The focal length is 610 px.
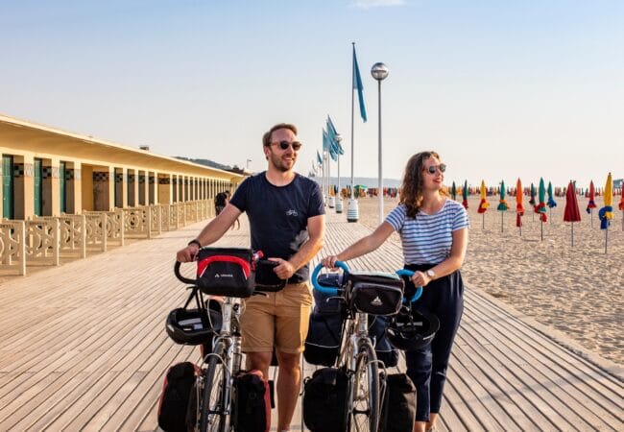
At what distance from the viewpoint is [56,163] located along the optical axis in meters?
14.9

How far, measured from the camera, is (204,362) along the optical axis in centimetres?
273

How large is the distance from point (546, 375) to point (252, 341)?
2.74m

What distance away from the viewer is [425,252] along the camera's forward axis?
3.29m

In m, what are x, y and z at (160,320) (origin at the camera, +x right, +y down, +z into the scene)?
(-1.71, 1.18, 6.86)

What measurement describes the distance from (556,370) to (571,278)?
7228 millimetres

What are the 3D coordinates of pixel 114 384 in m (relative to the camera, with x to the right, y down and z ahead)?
(-1.46, 1.25, 4.48)

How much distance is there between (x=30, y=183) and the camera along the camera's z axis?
13.5 m

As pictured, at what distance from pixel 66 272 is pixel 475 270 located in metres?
8.01

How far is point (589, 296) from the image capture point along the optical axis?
31.1 ft

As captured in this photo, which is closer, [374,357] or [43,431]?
[374,357]

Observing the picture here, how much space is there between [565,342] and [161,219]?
18245mm

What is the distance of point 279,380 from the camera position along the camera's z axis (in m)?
3.27

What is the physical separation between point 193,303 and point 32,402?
172 inches

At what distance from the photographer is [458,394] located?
4.29 metres

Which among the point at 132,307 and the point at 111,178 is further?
the point at 111,178

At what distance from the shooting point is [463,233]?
10.7 feet

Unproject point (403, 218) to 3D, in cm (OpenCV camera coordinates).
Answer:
(51, 1, 336)

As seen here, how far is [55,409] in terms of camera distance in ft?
13.0

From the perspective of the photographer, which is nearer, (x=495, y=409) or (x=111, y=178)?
(x=495, y=409)

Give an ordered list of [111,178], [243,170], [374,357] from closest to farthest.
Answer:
[374,357], [111,178], [243,170]

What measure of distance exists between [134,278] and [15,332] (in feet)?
13.0

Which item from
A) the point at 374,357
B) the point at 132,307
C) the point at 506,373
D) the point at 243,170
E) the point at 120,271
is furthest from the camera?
the point at 243,170
